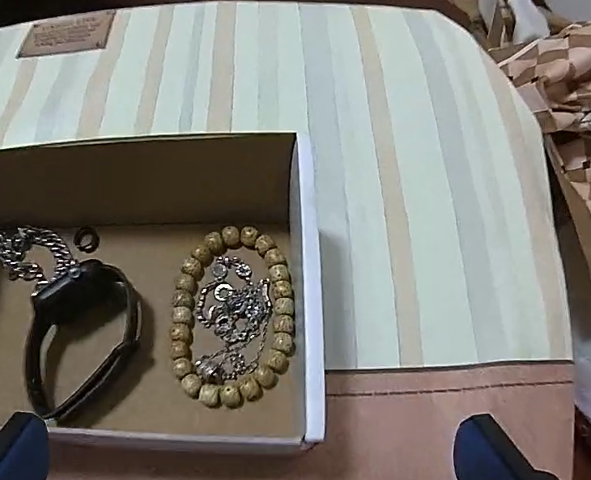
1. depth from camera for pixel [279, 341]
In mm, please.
226 millimeters
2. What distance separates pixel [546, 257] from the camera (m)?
0.260 meters
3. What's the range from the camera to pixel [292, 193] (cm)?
22.2 centimeters
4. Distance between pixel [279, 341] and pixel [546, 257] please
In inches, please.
6.3 inches
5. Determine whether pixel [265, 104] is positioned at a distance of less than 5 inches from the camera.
nope
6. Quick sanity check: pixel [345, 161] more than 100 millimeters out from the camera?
yep
